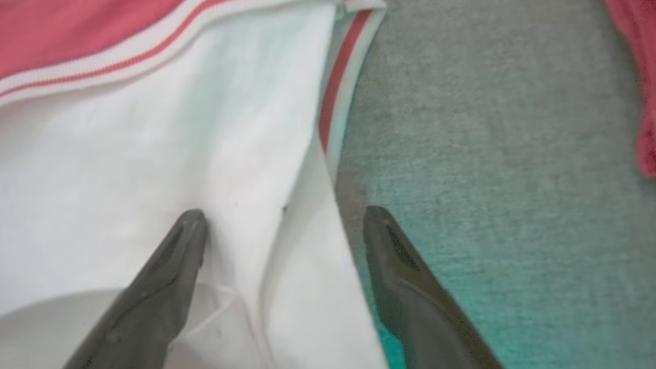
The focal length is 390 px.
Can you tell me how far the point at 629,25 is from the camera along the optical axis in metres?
0.115

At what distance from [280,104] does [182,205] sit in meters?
0.038

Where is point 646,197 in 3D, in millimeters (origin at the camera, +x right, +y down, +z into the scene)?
(83, 4, 111)

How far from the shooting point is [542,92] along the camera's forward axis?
0.120 metres

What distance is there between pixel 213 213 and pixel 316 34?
0.054 m

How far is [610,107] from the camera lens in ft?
0.388

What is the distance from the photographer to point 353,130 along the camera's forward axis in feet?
0.381

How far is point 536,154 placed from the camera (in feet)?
0.374

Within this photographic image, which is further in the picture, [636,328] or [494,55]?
[494,55]

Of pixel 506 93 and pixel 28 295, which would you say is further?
pixel 506 93

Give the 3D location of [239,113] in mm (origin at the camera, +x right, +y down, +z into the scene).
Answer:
(-23, -19, 102)

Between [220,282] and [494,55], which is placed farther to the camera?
[494,55]

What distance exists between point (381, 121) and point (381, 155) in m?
0.011

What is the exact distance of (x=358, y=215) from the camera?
109mm

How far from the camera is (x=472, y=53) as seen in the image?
12.4 centimetres

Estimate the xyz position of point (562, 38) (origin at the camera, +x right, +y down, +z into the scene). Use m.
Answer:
(0.070, -0.044, 0.125)

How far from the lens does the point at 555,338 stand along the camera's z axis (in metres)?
0.101

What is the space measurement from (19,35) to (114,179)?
0.064 m

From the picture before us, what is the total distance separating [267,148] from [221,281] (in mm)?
36

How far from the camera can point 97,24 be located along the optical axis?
11.4 centimetres

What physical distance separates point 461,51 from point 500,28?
15 millimetres
